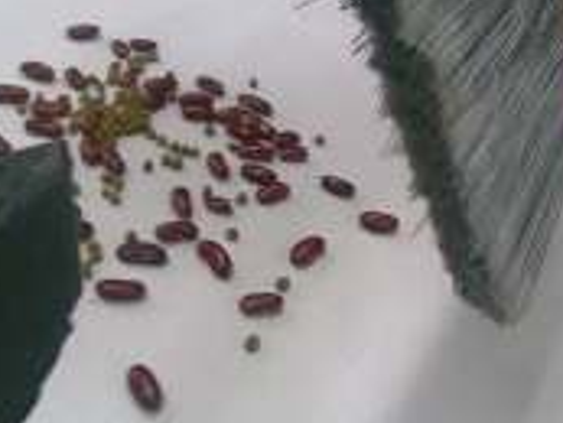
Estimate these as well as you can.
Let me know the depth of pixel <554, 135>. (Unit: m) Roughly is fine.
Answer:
About 0.16 m.
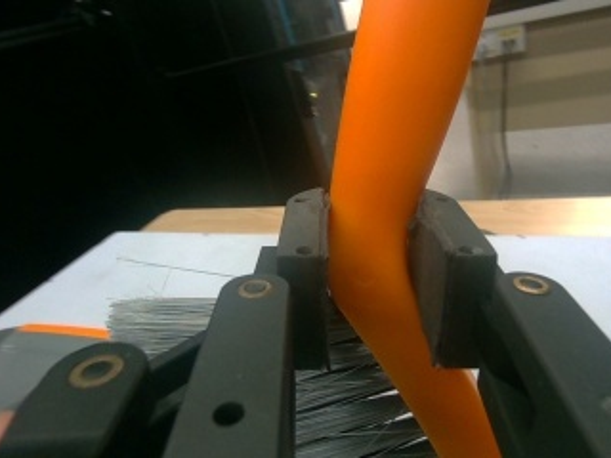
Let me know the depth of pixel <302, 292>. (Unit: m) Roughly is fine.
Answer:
About 0.08 m.
